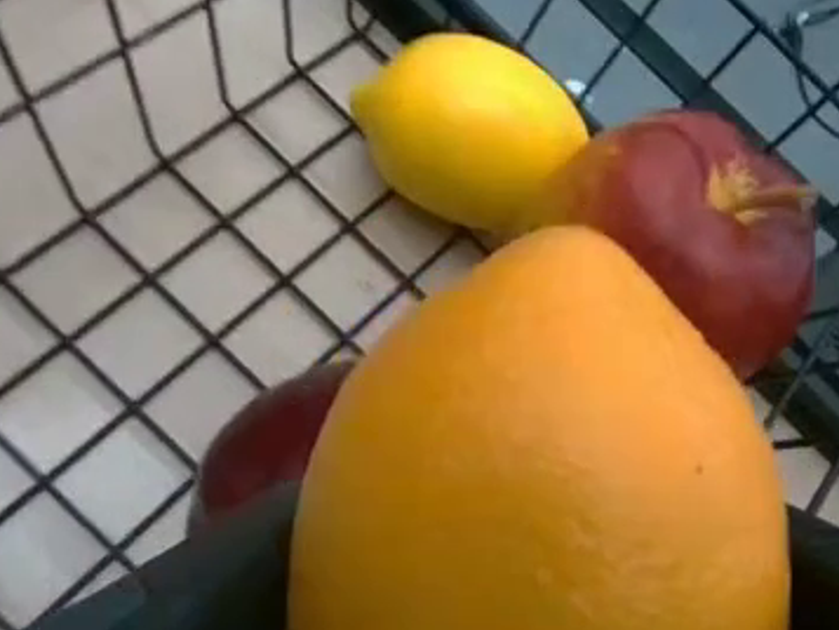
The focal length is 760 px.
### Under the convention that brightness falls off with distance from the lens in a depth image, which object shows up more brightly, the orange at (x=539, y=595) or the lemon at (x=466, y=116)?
the orange

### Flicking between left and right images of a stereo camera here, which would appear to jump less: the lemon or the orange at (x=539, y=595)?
the lemon

